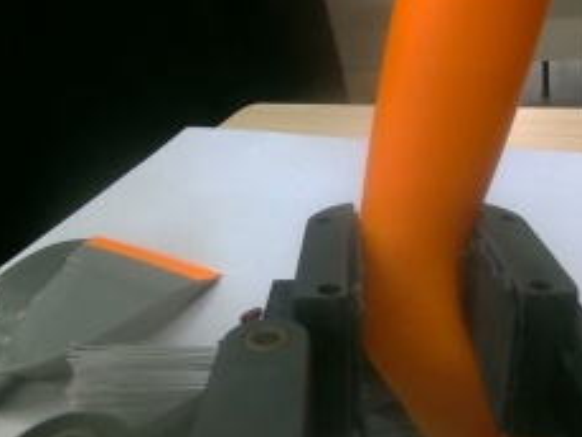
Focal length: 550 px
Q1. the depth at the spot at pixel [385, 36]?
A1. about 159.8 centimeters

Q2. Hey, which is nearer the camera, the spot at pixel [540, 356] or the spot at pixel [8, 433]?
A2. the spot at pixel [540, 356]

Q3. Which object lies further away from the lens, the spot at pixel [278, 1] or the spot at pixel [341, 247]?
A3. the spot at pixel [278, 1]

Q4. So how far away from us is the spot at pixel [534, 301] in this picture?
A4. about 6.8 centimeters

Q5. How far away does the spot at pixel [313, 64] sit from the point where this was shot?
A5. about 139.5 centimeters

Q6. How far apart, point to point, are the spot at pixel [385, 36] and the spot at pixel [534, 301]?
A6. about 164.3 centimeters

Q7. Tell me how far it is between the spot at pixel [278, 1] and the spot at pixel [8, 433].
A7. about 117.8 centimeters

